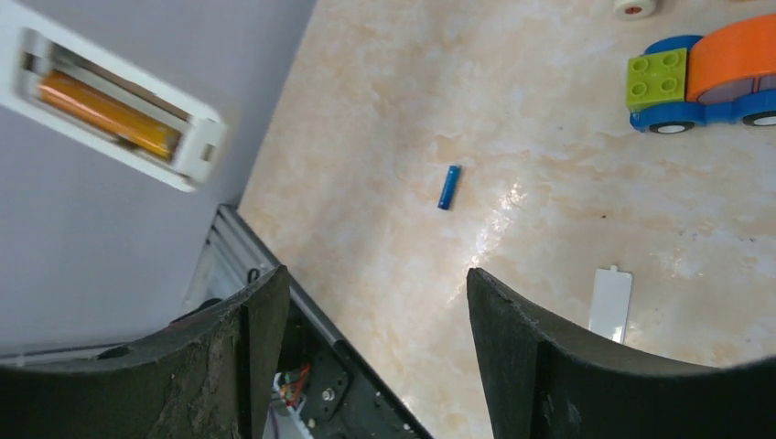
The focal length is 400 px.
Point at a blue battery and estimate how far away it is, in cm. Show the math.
Position in the image: (448, 187)
Opposite edges: (443, 208), (456, 165)
Size in the image = √((456 − 443)² + (208 − 165)²) = 45 px
Physical size ≈ 4.3 cm
Distance = focal length × physical size / size in the image = 400 × 4.3 / 45 = 38.2 cm
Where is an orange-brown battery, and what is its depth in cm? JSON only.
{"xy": [105, 105], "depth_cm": 12.5}
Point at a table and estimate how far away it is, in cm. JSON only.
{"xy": [384, 119], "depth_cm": 45.4}
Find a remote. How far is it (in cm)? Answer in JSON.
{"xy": [188, 146], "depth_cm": 13.1}
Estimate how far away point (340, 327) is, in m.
0.466
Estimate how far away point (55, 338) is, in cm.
61.4
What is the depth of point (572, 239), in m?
0.309
